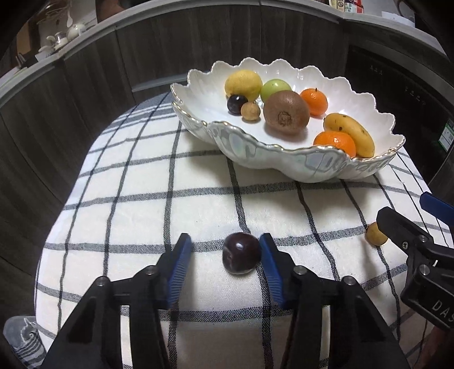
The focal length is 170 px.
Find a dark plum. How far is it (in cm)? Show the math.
Position in the image: (241, 253)
Opposite edges: (222, 253), (261, 253)
Span in the image = 261 - 222 = 39 px
Real span: about 2.5 cm
Depth = focal length * real span / span in the image = 170 * 2.5 / 39 = 10.9 cm
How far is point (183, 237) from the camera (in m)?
0.115
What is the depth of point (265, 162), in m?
0.118
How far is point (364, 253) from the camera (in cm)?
10.8
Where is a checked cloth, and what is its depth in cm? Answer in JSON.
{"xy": [142, 199], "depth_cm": 15.5}
